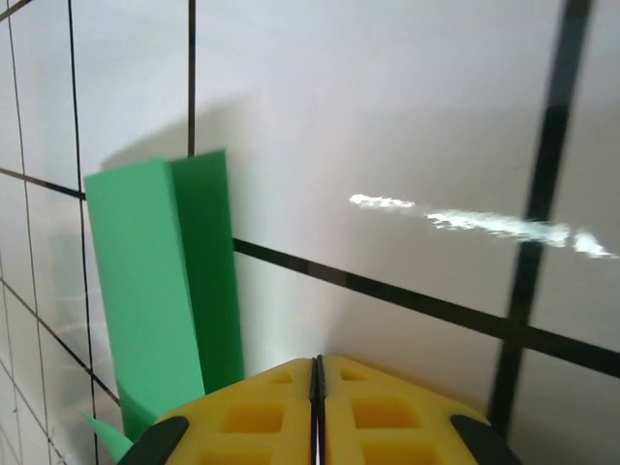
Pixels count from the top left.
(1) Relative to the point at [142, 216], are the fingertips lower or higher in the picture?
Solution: Lower.
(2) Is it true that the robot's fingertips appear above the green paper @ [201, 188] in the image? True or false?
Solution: False.
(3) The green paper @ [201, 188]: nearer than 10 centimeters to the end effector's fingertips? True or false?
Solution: True.
